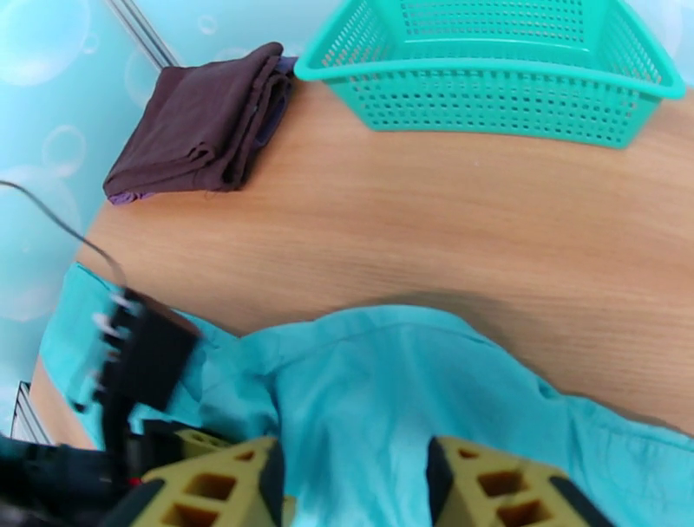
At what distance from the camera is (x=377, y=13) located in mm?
384

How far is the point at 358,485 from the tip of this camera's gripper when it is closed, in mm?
148

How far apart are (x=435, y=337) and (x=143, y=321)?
0.579 feet

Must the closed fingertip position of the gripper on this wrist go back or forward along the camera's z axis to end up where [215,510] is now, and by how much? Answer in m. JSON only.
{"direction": "back", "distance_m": 0.035}

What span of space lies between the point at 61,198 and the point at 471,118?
27.22 inches

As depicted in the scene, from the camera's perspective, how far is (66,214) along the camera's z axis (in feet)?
1.676

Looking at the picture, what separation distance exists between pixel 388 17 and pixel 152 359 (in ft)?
1.565

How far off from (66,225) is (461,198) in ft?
2.231

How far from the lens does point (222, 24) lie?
509mm

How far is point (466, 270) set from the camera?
0.267 meters

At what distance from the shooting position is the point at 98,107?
517mm

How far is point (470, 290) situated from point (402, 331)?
60 millimetres

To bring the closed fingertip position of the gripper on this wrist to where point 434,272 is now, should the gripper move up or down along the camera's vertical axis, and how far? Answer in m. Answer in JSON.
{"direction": "up", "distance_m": 0.048}

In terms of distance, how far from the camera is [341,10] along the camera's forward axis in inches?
12.99

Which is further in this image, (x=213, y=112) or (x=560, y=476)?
(x=213, y=112)

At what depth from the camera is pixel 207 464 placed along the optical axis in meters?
0.070

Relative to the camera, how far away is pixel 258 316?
1.007 ft

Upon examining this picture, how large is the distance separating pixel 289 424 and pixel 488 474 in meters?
0.190

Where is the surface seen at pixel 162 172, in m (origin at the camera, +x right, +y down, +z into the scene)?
(-0.242, -0.124, 0.391)

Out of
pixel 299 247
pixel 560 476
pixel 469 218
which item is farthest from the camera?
pixel 299 247

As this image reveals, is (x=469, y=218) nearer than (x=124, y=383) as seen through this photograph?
No

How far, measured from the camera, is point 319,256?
31.4 centimetres

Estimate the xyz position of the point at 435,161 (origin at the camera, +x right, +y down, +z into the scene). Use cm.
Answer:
(7.2, -10.2, 32.2)

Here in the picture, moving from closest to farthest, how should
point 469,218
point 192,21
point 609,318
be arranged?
1. point 609,318
2. point 469,218
3. point 192,21

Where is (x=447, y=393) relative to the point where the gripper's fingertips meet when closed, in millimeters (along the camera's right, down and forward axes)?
(55, 29, 130)

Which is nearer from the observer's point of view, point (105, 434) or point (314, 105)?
point (105, 434)

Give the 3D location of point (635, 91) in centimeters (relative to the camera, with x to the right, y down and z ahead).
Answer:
(20.7, -13.5, 17.9)
